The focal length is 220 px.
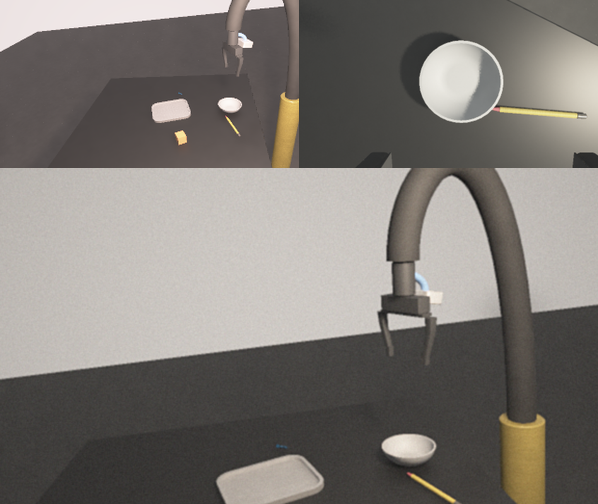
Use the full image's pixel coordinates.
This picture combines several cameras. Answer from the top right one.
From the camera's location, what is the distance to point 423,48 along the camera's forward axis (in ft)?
1.00

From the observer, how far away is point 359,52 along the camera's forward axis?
0.31m

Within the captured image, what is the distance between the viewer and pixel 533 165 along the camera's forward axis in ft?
1.08

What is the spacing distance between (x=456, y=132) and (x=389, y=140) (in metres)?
0.10

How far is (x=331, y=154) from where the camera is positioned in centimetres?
34.6

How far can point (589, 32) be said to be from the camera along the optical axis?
3.232 ft

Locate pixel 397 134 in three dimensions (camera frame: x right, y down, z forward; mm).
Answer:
(-75, 74, 332)

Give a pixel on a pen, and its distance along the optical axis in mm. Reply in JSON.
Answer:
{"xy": [541, 112], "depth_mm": 303}

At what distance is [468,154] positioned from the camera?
13.05 inches

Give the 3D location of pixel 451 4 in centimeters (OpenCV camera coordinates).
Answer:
(0.4, -10.2, 29.0)

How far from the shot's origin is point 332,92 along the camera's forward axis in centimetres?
32.6

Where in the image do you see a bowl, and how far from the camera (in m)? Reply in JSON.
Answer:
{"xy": [461, 81], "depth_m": 0.306}

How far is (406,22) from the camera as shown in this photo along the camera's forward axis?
0.30 m
